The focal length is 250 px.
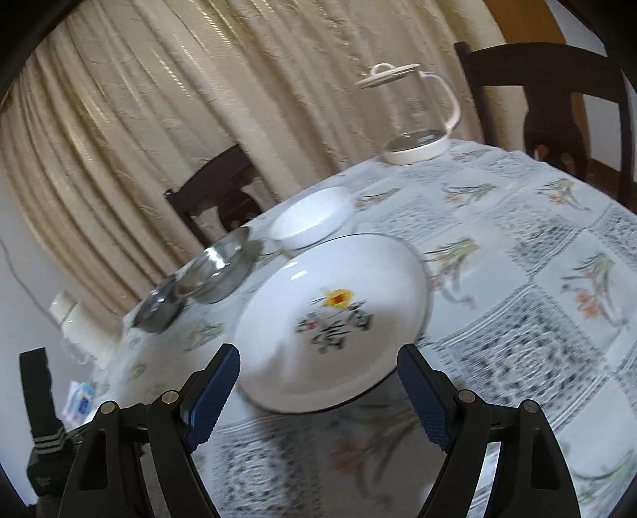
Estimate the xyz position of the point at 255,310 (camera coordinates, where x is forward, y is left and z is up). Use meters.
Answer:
(0.237, 0.064, -0.030)

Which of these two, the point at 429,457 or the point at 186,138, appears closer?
the point at 429,457

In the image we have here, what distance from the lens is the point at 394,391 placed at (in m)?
0.145

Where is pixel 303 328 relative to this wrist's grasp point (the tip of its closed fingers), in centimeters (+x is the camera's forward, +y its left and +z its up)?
(9.2, 1.7, -0.8)

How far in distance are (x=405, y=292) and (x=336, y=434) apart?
0.384 ft

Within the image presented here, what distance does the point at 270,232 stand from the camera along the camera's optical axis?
301mm

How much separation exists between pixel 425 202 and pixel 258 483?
1.142 ft

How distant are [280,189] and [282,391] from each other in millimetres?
618

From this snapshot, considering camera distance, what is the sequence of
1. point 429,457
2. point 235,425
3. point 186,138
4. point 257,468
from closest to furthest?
point 429,457, point 257,468, point 235,425, point 186,138

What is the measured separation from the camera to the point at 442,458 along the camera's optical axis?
98mm

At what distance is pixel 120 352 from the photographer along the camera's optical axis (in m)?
0.459

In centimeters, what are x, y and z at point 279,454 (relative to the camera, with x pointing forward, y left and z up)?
(14.4, 3.0, -12.7)

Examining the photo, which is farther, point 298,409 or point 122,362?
point 122,362

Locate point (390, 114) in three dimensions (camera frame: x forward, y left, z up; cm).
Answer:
(60.1, -21.4, 50.5)

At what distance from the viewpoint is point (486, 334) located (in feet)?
0.452

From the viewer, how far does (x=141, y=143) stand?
1.945 ft

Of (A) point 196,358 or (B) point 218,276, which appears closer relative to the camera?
(A) point 196,358

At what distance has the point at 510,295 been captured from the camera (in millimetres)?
144

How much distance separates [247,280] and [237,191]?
1.682ft

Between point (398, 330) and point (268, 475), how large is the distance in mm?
145

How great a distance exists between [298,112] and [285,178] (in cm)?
21.1

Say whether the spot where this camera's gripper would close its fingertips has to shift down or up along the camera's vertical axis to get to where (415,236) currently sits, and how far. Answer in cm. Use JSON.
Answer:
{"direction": "up", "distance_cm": 8.3}

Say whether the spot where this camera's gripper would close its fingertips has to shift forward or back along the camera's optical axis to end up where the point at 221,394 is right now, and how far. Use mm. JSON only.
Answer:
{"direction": "back", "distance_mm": 43}

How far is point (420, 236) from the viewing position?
243 mm

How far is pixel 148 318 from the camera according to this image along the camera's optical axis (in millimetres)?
350

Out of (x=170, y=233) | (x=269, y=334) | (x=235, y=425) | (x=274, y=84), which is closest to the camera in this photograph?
(x=235, y=425)

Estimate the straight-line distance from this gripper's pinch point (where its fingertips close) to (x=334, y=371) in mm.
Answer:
56
